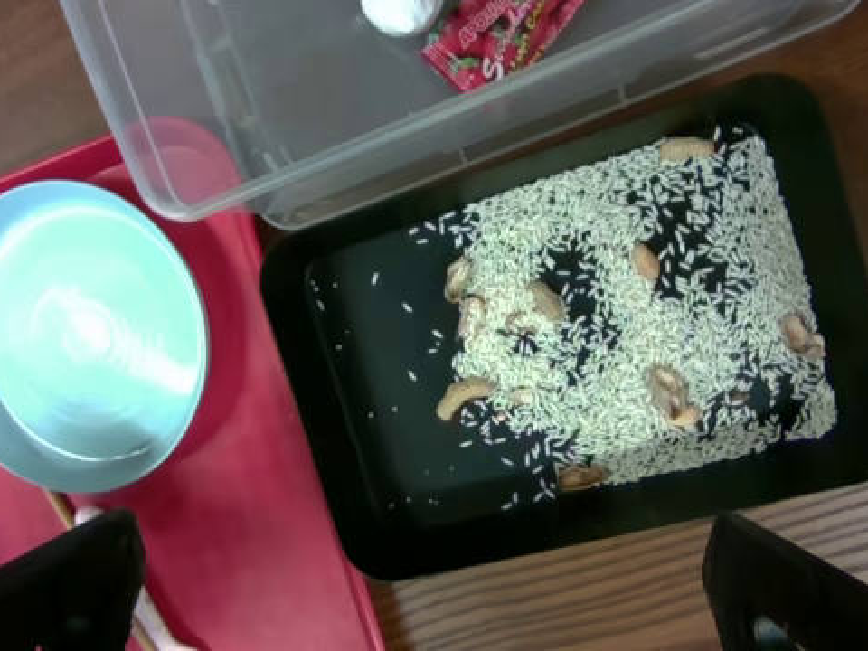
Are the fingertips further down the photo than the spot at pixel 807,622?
no

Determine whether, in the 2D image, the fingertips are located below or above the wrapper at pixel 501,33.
below

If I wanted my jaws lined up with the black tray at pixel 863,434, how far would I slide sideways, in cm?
right: 20.1cm

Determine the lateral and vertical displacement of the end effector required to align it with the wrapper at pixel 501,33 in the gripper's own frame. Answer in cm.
right: 3.7cm and up: 8.2cm

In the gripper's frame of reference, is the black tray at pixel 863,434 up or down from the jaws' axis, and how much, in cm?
down: 8.5cm

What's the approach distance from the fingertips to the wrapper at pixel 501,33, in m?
~0.251m

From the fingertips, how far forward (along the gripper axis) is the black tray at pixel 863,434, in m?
~0.150m

